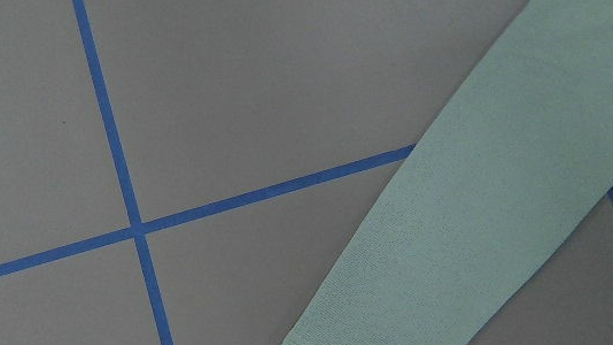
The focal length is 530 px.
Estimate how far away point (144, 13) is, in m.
0.485
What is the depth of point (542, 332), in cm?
43.6
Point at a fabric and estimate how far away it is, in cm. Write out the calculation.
Position in the image: (511, 166)
Edge pixels: (423, 138), (557, 246)
Size in the image = sqrt((557 - 423)^2 + (246 - 138)^2) = 172 px
True size ≈ 14.2 cm
Distance from the camera = focal length * true size / size in the image = 530 * 14.2 / 172 = 43.8 cm
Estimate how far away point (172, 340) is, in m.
0.447
